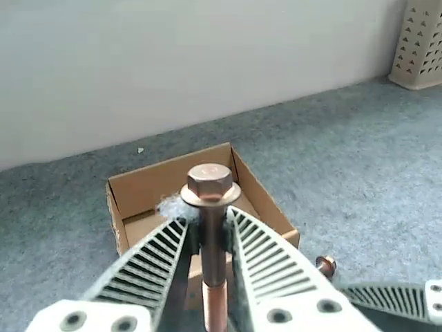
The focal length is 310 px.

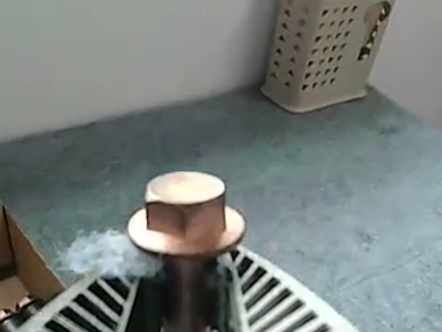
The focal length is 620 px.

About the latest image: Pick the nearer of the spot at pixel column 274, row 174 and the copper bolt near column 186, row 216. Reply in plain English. The copper bolt near column 186, row 216, I think.
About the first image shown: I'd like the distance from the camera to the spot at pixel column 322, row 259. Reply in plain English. About 298 mm from the camera.
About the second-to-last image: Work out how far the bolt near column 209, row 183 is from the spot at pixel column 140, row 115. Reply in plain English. ~399 mm
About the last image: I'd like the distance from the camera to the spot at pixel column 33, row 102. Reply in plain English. About 600 mm from the camera.
